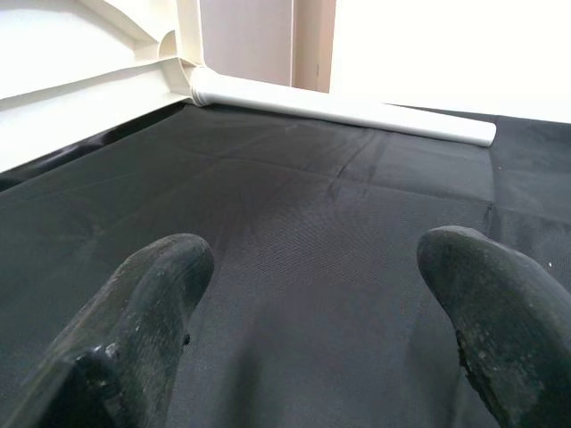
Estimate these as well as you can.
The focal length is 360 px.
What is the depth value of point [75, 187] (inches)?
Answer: 10.3 inches
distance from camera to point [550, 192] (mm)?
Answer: 293 millimetres
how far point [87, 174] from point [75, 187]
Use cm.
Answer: 2.1 centimetres
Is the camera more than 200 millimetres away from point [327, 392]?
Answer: nope
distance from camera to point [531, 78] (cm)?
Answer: 45.6 centimetres
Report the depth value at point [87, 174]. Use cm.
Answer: 28.0 centimetres
